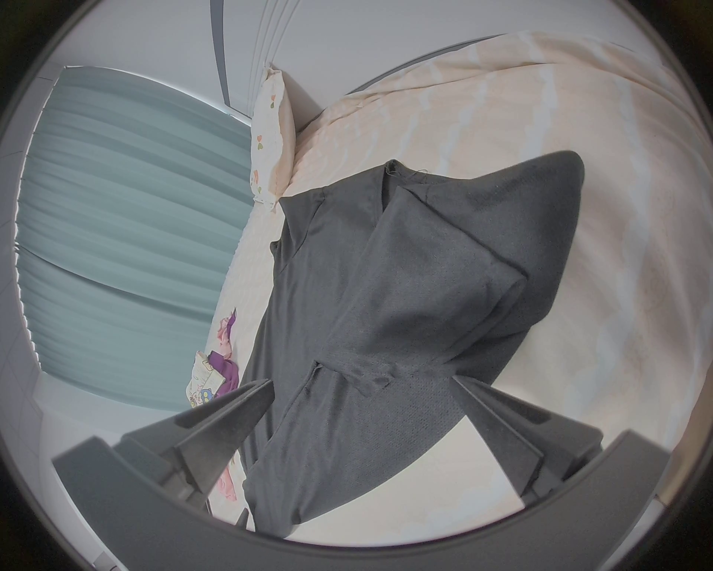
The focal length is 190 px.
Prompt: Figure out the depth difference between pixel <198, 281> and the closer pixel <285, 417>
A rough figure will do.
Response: I'd say 112 cm.

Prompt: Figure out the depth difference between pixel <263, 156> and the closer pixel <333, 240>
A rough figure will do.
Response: I'd say 24 cm.

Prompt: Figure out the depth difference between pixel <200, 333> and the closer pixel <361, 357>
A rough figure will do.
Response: I'd say 134 cm.

